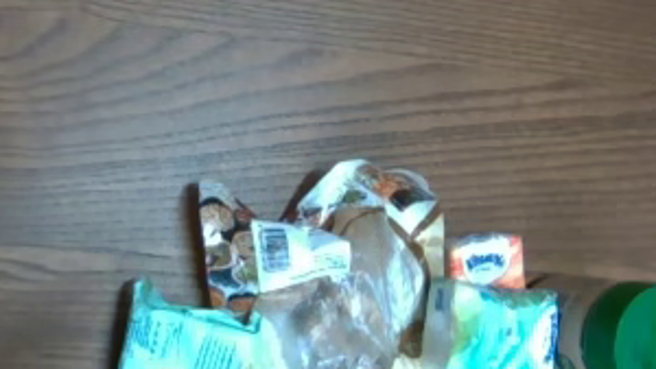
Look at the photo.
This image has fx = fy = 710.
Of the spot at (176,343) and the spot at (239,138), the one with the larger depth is the spot at (239,138).
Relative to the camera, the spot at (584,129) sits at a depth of 0.50 meters.
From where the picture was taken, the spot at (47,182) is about 0.35 meters away.
